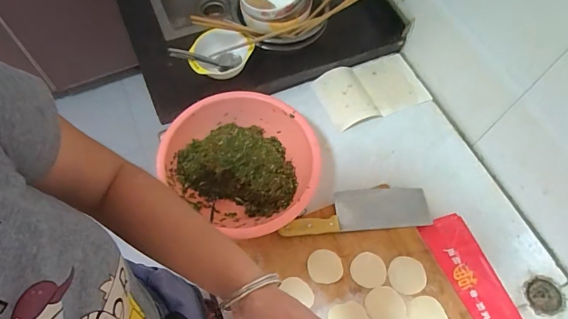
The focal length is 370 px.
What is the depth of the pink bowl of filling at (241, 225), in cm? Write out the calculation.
Endpoints: (155, 163), (322, 163)
Real size ≈ 32.4 cm
Size in the image = 322 - 155 = 167 px
Depth = focal length · real size / size in the image = 370 · 32.4 / 167 = 71.8 cm
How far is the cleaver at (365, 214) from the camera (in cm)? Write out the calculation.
Endpoints: (278, 230), (431, 218)
Real size ≈ 28.7 cm
Size in the image = √((431 - 278)² + (230 - 218)²) = 153 px
Depth = focal length · real size / size in the image = 370 · 28.7 / 153 = 69.4 cm
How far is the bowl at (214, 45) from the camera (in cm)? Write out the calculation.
Endpoints: (189, 50), (253, 50)
Real size ≈ 13.6 cm
Size in the image = 253 - 189 = 64 px
Depth = focal length · real size / size in the image = 370 · 13.6 / 64 = 78.6 cm
